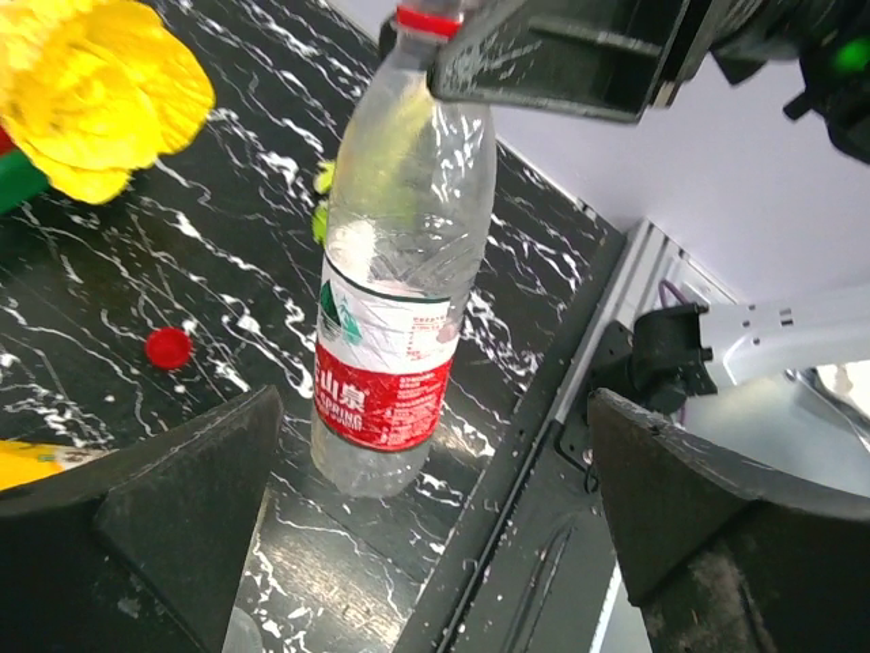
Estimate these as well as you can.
(1) width of the red cap at (167, 346)? No need to be exact. Reply in plain English.
Solution: A gripper closing on the red cap at (167, 346) needs an opening of about 3cm.
(2) camera to the red cap at (167, 346) distance pls
No need to be exact. Reply in plain English.
Solution: The distance between the camera and the red cap at (167, 346) comes out to 43cm.
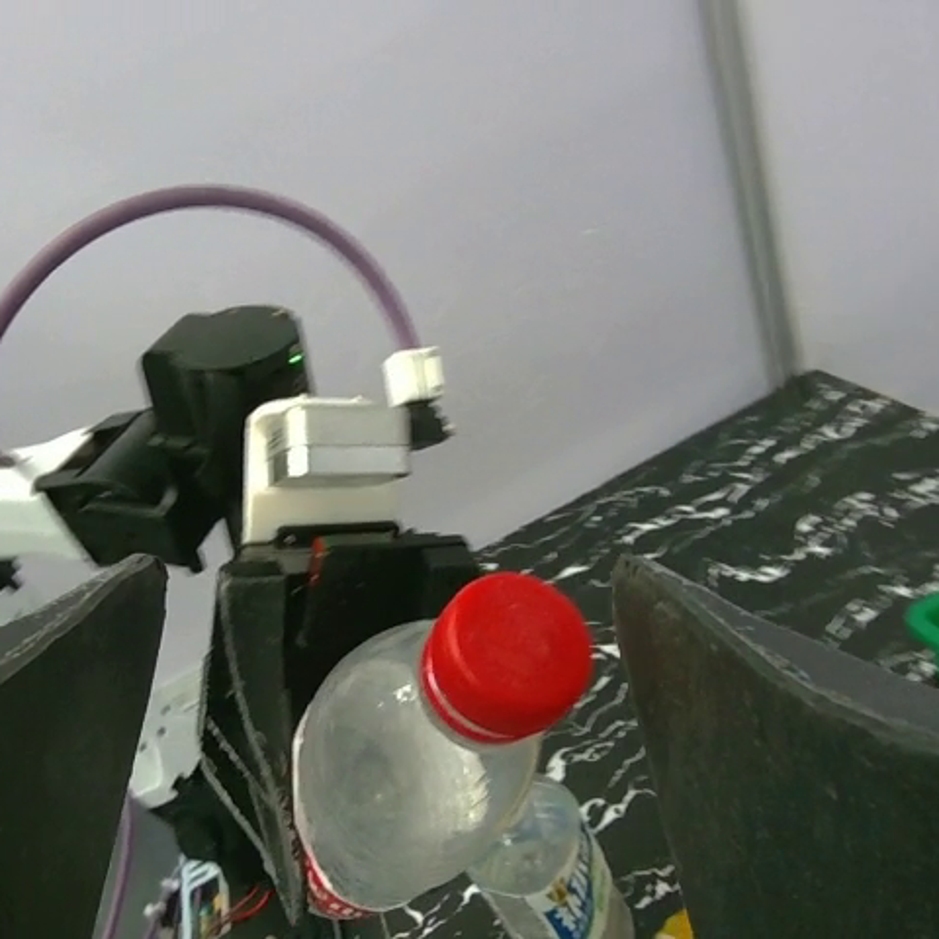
(3) camera to the red cap at (507, 650) distance pls
No need to be exact. Reply in plain English.
Solution: The distance between the camera and the red cap at (507, 650) comes out to 15cm.
